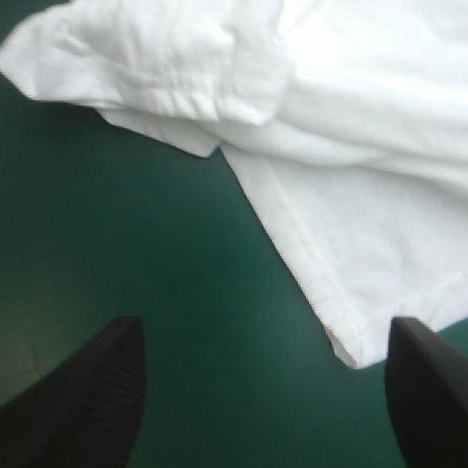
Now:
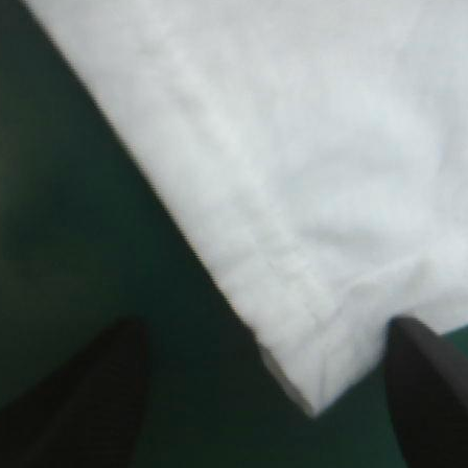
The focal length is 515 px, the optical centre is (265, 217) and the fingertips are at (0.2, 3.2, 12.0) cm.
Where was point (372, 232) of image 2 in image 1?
[378, 292]
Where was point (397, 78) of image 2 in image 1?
[381, 233]
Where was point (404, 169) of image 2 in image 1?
[388, 266]
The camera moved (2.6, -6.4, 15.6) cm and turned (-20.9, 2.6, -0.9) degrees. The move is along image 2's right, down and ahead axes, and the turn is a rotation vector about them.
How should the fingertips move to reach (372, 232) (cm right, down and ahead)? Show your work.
Same point in image 1: (378, 292)
Lens distortion: small
Without the rotation = (378, 292) rotated by (20.9, -2.6, 0.9) degrees = (355, 104)
Parallax in y = 104 - 232 = -128 px
Pixels from centre = 104 - 217 = -113 px
Depth = (focal length * move down - pixels from centre * move ahead) / parallax = (515 * (-6.4) - (-113) * 15.6) / (-128) = (-3296 - (-1762.8)) / (-128) = -1533.2 / (-128) = 12.0 cm
Right of the camera = (x - centre x) * depth / focal length = (372 - 265) * 12.0 / 515 = 2.5 cm
Down from the camera = (y - centre y) * depth / focal length = (232 - 217) * 12.0 / 515 = 0.3 cm
From the fingertips = (right, down, depth) - fingertips = (2.5, 0.3, 12.0) - (0.2, 3.2, 12.0) = (2.3, -2.9, 0.0) cm
Would the fingertips close on that exact spot? no
